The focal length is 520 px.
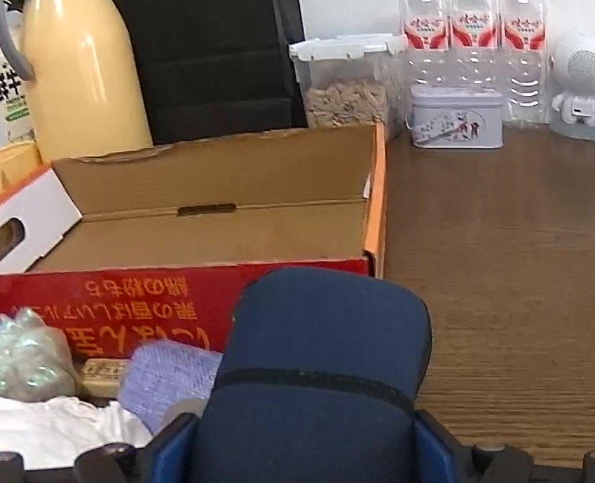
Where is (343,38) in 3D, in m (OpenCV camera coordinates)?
(0.058, -0.265, 0.638)

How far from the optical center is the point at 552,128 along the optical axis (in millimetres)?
622

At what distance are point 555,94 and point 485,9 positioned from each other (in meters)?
0.145

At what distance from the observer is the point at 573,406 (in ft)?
0.723

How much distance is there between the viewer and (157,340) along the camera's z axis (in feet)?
0.884

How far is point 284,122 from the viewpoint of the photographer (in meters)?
0.633

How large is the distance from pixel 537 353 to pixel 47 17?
0.565 metres

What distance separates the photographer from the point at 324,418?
116mm

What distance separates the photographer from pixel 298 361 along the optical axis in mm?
127

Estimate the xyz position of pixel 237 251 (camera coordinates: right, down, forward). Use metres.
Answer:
(-0.047, 0.008, 0.408)

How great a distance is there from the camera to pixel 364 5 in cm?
65.2

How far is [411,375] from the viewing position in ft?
0.426

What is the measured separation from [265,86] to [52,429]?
0.526 metres

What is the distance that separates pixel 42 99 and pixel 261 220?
12.06 inches

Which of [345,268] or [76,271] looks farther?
[76,271]

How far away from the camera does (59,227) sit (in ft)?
1.566

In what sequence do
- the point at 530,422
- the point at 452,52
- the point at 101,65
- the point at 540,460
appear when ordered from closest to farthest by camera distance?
the point at 540,460
the point at 530,422
the point at 101,65
the point at 452,52

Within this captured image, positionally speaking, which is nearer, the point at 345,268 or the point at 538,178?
the point at 345,268

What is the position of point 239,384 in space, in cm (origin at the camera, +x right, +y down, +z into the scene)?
(-1.4, 3.5, 12.4)

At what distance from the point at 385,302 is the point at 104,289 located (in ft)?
0.558

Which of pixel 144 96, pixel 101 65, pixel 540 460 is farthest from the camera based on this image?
pixel 144 96

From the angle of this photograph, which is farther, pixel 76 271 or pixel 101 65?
pixel 101 65

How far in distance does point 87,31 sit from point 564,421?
22.35 inches
